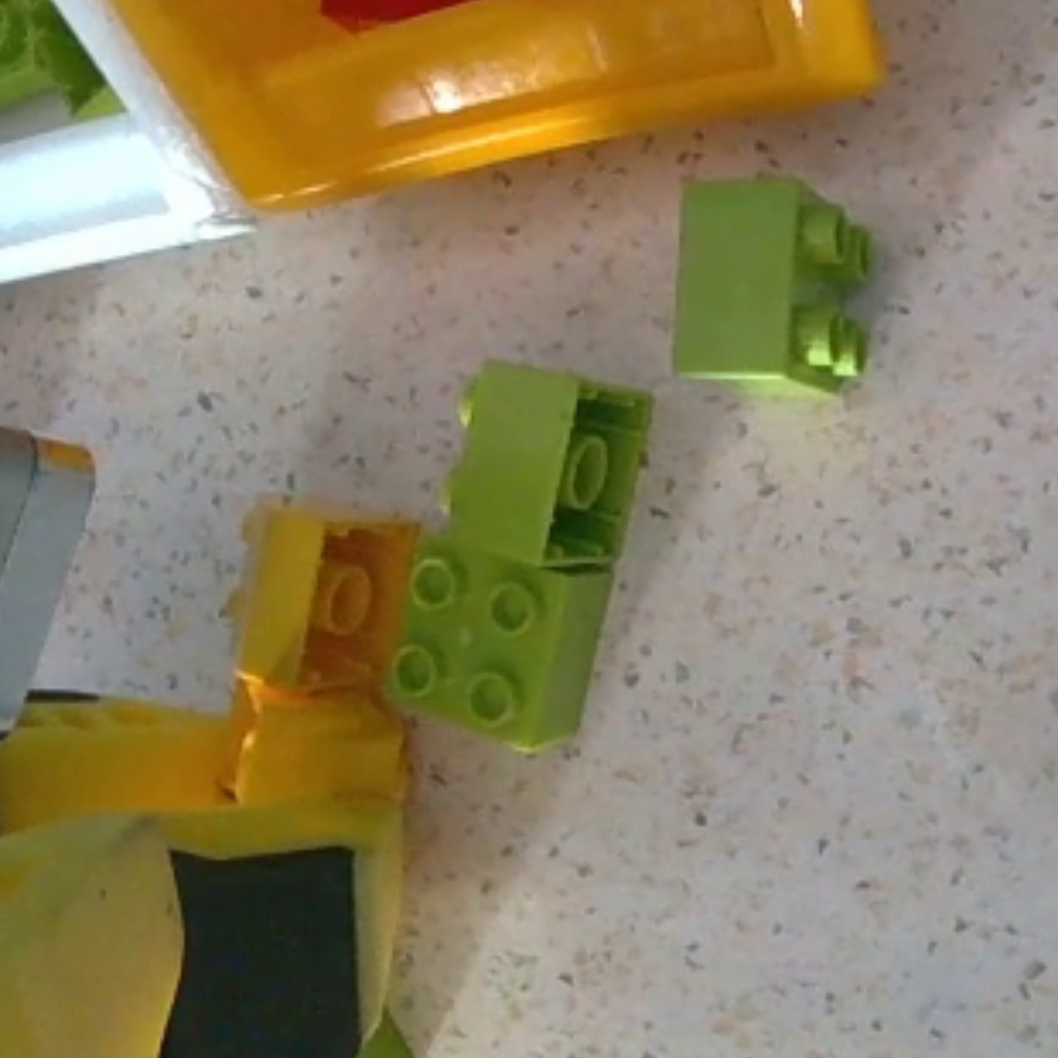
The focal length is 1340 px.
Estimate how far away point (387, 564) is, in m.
0.257
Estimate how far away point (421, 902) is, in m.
0.257
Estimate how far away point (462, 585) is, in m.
0.235
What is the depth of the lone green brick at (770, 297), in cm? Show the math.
Physical span ~ 3.3 cm
Edge pixels: (767, 390), (776, 178)
Apparent span = sqrt((776 - 767)**2 + (390 - 178)**2) = 212 px
Depth = focal length * physical span / apparent span = 1340 * 3.3 / 212 = 20.9 cm
